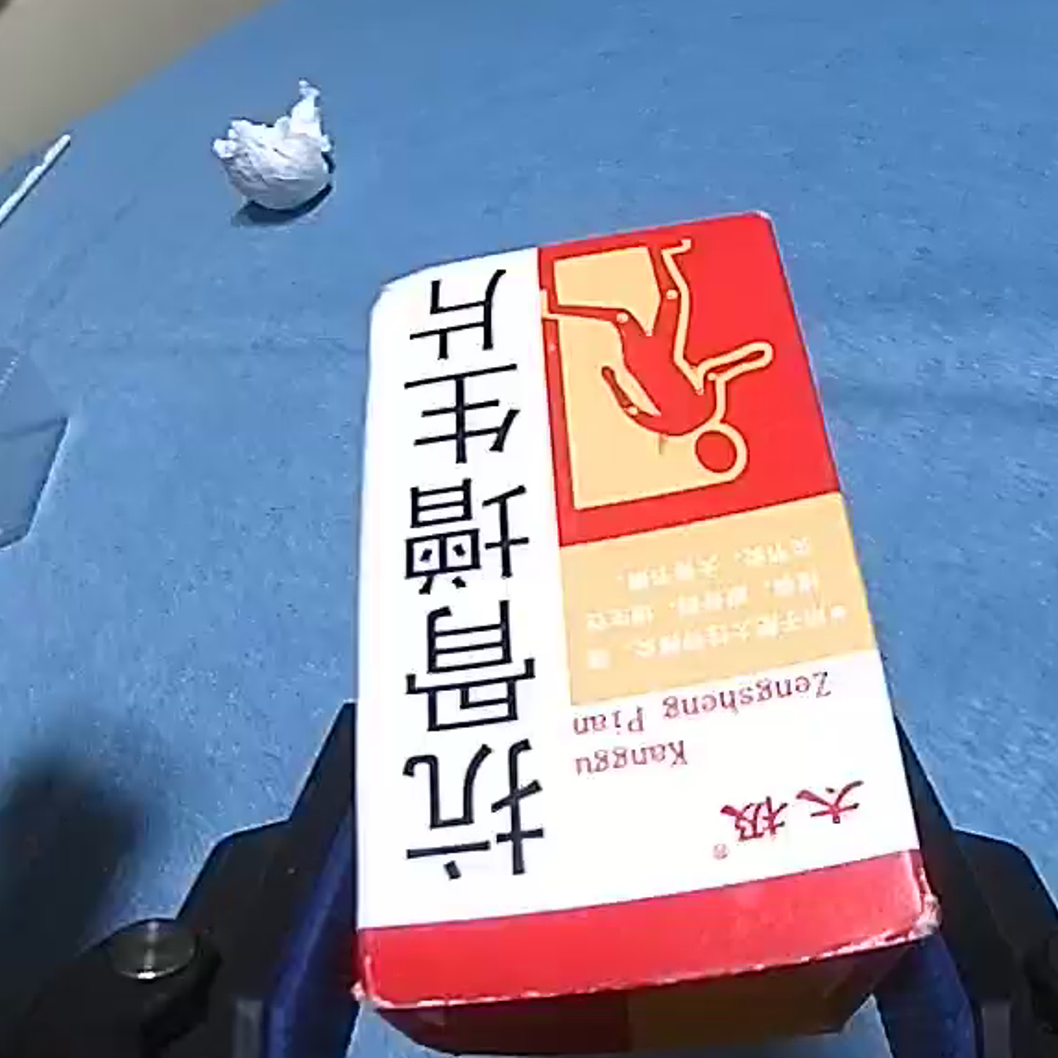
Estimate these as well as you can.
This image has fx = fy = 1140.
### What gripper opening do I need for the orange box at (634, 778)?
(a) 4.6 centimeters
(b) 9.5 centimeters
a

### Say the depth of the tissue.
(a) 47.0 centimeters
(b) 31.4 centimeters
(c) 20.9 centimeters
a

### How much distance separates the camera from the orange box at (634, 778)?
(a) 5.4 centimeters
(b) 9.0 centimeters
b

